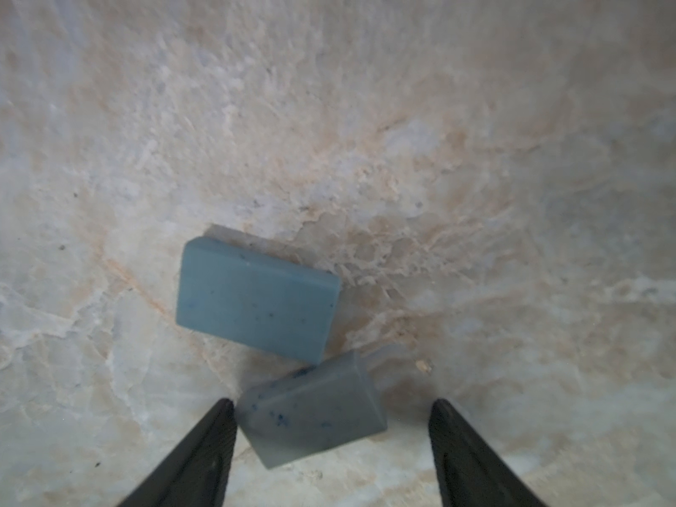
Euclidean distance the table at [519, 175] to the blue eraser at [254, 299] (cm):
7.9
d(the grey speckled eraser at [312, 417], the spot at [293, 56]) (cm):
9.7
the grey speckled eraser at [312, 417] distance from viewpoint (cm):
9.1
